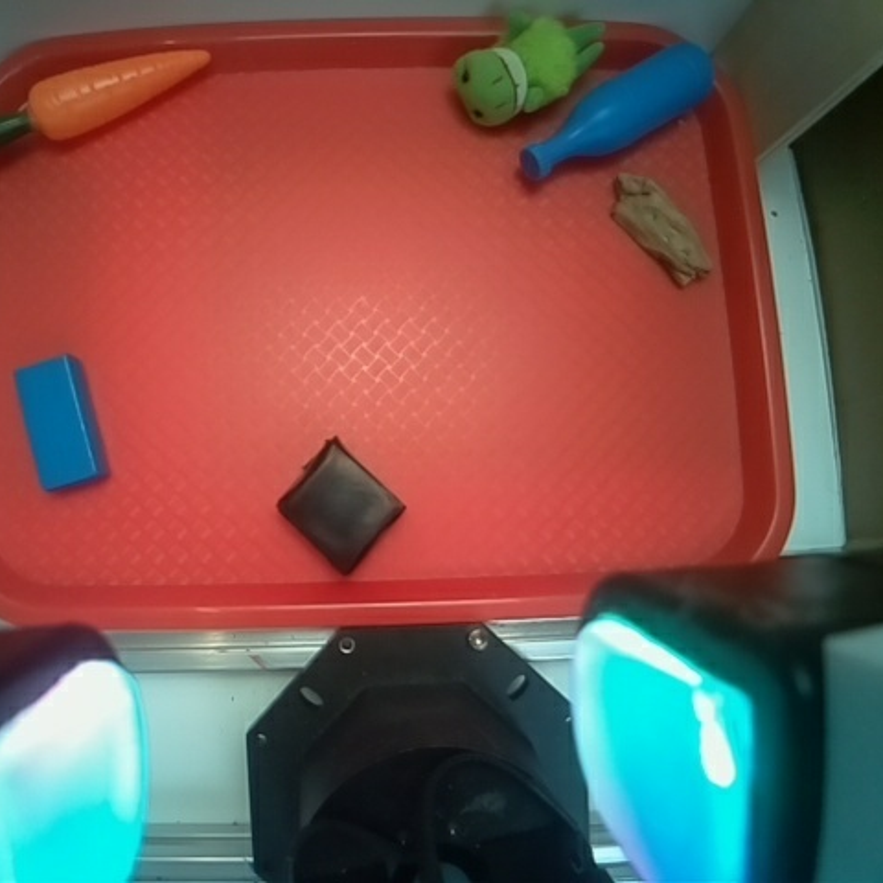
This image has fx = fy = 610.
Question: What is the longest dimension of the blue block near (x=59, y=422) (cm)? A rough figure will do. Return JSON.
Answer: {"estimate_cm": 6}

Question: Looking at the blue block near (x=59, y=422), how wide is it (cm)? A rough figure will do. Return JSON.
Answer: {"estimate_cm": 3}

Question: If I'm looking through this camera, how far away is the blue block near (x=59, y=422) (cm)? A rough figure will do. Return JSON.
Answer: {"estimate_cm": 28}

